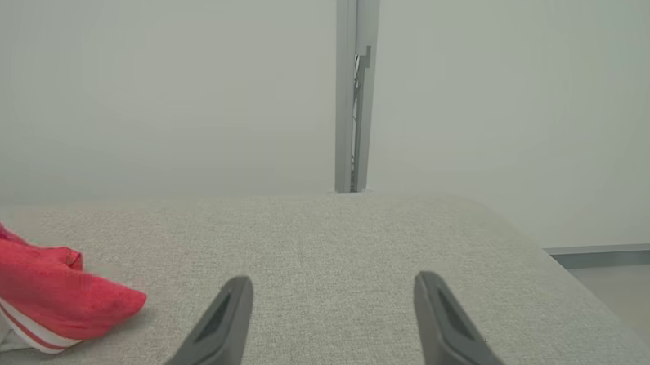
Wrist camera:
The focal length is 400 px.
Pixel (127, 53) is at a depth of 69.4 cm.
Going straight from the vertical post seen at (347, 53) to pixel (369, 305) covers 54.7 cm.
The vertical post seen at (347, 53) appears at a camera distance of 73.9 cm.
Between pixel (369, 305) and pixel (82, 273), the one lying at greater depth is pixel (369, 305).
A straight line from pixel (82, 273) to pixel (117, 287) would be 2.3 cm long.
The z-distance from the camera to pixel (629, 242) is 98.1 cm.
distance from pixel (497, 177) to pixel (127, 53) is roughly 73.5 cm
